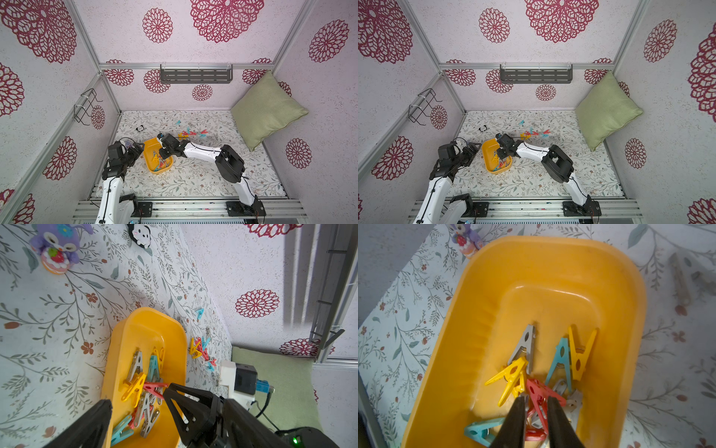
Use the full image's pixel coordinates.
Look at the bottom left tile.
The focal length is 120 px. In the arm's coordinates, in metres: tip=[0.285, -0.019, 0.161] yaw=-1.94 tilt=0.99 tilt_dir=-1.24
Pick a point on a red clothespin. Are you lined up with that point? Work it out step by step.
Red clothespin: at (154, 387)
Where the gripper would land, going straight down: (110, 382)
Error right in the image: about 0.107 m
Error up in the image: about -0.033 m
Image right, in the arm's axes = (cos(yaw), sin(yaw)) = (cos(-1.94), sin(-1.94)) = (-0.361, -0.933)
Image up, in the arm's axes = (-sin(yaw), cos(yaw)) = (0.933, -0.361)
Move = error right * image right + error up * image up = 0.107 * (-0.361, -0.933) + (-0.033) * (0.933, -0.361) = (-0.069, -0.088) m
New position = tip + move = (0.285, -0.019) + (-0.069, -0.088) = (0.216, -0.107) m
Length of the move = sqrt((-0.069)^2 + (-0.088)^2) = 0.112 m
Lined up (within 0.02 m)? 0.112 >= 0.02, so no
